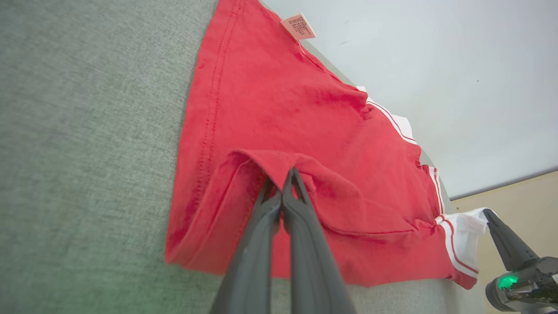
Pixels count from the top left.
measured depth of pixel (154, 189) (metres): 0.097
pixel (414, 271) depth (metres): 0.228
pixel (182, 161) z-depth (metres): 0.108
d(pixel (61, 28), pixel (108, 61)) (metres): 0.024
distance camera to pixel (168, 127) (metres): 0.111
depth of pixel (61, 28) (metres): 0.095
